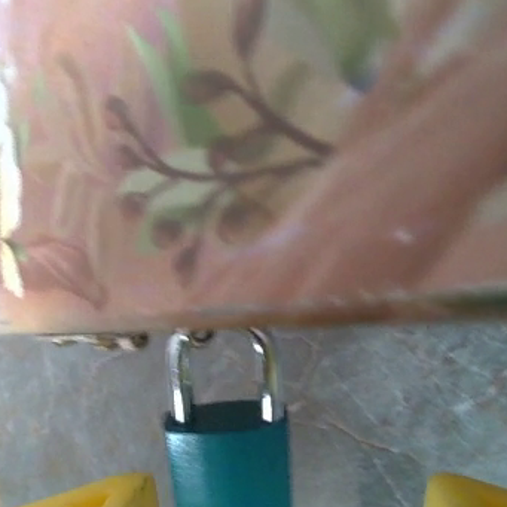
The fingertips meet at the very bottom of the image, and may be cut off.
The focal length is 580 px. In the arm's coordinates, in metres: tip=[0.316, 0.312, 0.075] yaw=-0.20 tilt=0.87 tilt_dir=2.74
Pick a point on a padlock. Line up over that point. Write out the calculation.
Padlock: pixel (229, 448)
Going straight down, the gripper lands at: (485, 388)
Gap right in the image ≈ -0.023 m
Gap up in the image ≈ -0.004 m
Image right, in the arm's axes = (cos(yaw), sin(yaw)) = (cos(-0.20), sin(-0.20)) = (0.980, -0.199)
Image up, in the arm's axes = (-sin(yaw), cos(yaw)) = (0.199, 0.980)
Move = gap right × image right + gap up × image up = -0.023 × (0.980, -0.199) + (-0.004) × (0.199, 0.980) = (-0.023, 0.001) m
Goal = tip + move = (0.316, 0.312) + (-0.023, 0.001) = (0.293, 0.313) m
Length of the move = √((-0.023)² + 0.001²) = 0.023 m
Lined up before moving (within 0.02 m)? 0.023 ≥ 0.02, so no
